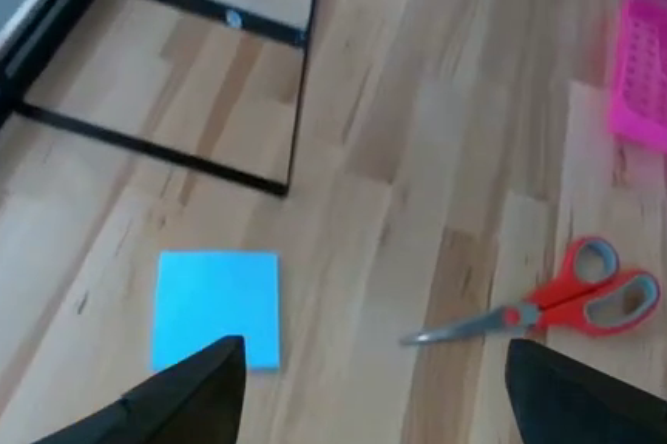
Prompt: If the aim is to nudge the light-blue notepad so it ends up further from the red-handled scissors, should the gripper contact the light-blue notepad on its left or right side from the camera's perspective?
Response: Right

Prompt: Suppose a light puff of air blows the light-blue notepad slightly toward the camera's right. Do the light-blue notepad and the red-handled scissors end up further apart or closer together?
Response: Closer together

